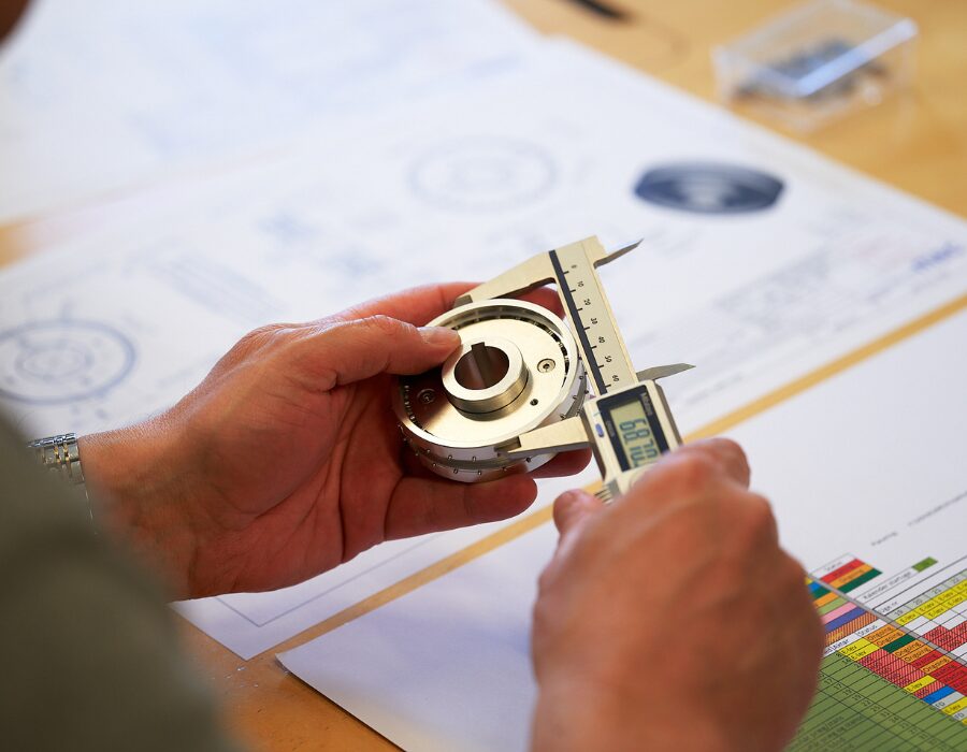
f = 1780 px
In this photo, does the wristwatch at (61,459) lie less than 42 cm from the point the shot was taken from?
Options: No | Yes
No
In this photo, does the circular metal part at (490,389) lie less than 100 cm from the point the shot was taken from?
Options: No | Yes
Yes
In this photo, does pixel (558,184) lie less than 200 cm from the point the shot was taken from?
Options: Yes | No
Yes
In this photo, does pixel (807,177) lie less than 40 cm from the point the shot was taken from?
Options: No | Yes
No
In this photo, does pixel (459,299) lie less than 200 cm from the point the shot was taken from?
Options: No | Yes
Yes
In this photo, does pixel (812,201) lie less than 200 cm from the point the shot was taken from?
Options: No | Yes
Yes
